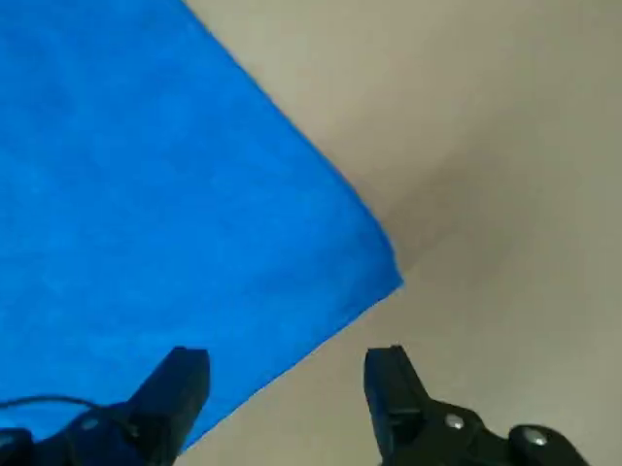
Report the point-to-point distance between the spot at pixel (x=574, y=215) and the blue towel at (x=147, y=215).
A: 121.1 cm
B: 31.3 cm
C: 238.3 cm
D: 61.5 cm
B
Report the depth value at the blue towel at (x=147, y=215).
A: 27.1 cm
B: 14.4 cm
A
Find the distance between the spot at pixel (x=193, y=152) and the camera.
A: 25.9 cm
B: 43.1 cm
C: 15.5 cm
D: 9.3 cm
A
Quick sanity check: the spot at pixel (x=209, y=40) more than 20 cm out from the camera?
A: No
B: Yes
B
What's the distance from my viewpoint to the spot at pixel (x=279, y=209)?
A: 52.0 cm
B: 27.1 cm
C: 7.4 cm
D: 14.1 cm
B
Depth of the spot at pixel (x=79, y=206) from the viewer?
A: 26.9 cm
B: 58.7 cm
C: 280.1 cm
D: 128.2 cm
A
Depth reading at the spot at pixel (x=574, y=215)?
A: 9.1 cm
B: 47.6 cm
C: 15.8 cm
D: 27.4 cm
D
